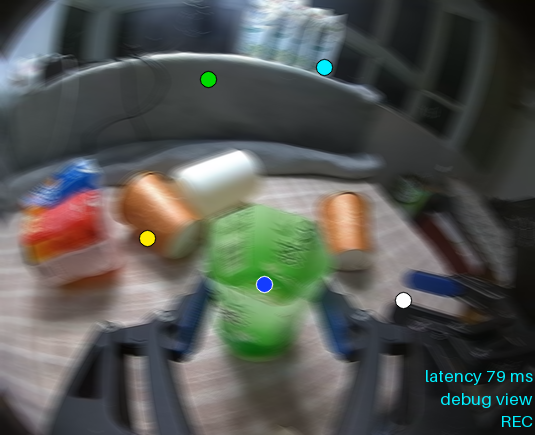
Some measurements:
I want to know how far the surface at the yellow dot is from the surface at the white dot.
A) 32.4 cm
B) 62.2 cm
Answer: A)
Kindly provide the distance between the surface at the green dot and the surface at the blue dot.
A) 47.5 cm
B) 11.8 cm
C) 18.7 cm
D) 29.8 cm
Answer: D)
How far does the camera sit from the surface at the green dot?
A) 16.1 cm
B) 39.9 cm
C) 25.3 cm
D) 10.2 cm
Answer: C)
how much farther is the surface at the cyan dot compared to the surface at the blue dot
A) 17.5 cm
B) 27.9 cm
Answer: B)
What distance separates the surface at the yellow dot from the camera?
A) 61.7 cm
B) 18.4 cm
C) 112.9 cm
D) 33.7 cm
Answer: B)
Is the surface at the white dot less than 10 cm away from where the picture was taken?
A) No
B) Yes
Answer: A)
